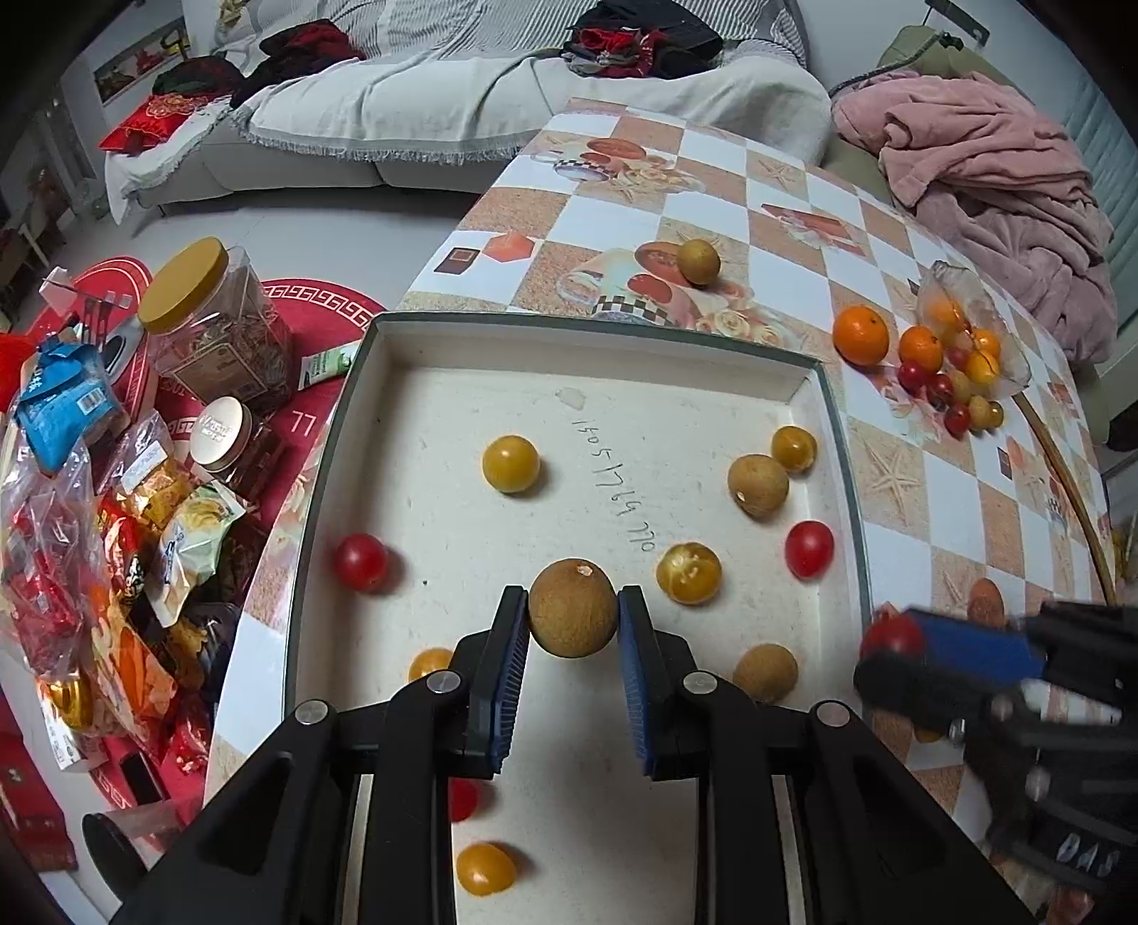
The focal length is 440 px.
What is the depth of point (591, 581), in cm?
11.3
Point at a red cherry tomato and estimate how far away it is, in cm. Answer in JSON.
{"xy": [808, 541], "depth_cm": 16.3}
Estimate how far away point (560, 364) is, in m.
0.197
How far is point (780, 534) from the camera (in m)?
0.181
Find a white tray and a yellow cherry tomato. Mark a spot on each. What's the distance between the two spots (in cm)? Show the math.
White tray: at (602, 839), depth: about 12.7 cm
Yellow cherry tomato: at (689, 573), depth: about 15.1 cm
Difference in the image plane: about 10.8 cm
Depth difference = 15.1 - 12.7 = 2.4 cm
Distance = sqrt(difference in the image plane^2 + depth difference^2) = sqrt(10.8^2 + 2.4^2) = 11.1 cm
